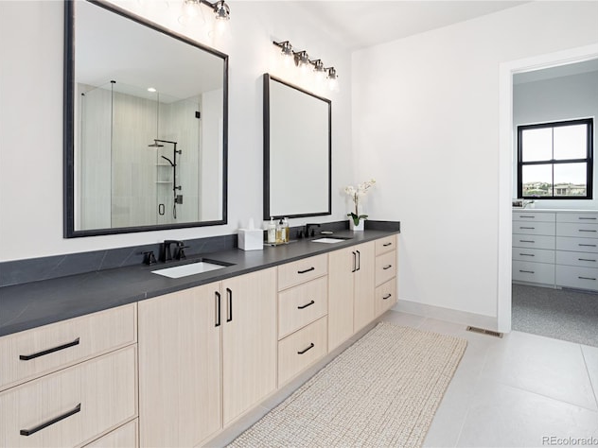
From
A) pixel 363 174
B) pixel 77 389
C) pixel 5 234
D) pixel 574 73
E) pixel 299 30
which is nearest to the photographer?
pixel 77 389

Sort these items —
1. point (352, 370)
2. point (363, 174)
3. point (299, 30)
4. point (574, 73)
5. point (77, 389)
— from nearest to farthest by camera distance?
point (77, 389) < point (352, 370) < point (299, 30) < point (363, 174) < point (574, 73)

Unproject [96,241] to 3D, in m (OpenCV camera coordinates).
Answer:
(-0.95, 0.08, 1.62)

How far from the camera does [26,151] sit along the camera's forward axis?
4.57 ft

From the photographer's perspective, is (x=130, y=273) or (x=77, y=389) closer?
(x=77, y=389)

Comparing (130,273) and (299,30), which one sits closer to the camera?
(130,273)

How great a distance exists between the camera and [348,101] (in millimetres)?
3684

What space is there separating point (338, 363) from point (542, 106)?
4.61 m

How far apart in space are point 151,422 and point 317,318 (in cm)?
116

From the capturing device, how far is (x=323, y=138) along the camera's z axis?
3253mm

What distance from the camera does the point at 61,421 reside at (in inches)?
41.1

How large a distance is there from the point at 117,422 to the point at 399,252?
292 centimetres

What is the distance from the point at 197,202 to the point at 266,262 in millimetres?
609

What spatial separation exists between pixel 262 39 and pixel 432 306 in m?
2.81

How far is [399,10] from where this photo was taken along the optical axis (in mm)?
2921

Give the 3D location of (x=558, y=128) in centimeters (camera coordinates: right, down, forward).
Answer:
(353, -130, 467)

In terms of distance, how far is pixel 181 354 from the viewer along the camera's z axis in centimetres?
137

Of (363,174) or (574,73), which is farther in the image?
(574,73)

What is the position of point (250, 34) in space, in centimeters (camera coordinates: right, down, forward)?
(-34, -134, 244)

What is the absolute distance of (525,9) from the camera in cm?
284

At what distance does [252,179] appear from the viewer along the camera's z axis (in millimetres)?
2491

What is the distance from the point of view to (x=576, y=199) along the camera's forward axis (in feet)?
14.8

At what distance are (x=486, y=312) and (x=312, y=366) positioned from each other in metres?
1.78
